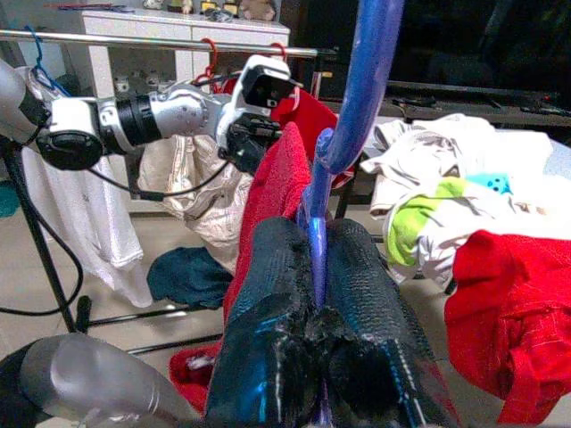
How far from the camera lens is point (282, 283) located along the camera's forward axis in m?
0.066

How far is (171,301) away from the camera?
1296 millimetres

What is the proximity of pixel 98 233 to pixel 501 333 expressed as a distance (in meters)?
0.851

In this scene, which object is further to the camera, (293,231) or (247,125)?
(247,125)

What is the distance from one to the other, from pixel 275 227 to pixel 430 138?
77.9 centimetres

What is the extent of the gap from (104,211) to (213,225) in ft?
0.837

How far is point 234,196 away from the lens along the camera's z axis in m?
0.891

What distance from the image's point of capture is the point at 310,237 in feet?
0.261

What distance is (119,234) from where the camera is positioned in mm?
868

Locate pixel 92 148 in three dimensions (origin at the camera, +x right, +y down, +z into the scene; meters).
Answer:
(-0.204, -0.064, 0.378)

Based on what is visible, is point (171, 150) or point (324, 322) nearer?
point (324, 322)

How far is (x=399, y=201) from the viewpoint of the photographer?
0.665 metres

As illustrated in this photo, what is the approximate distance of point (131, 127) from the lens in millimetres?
393

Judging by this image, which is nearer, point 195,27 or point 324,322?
point 324,322

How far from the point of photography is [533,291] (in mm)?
451

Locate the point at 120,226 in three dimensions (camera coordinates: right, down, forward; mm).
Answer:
(-398, 40, 864)
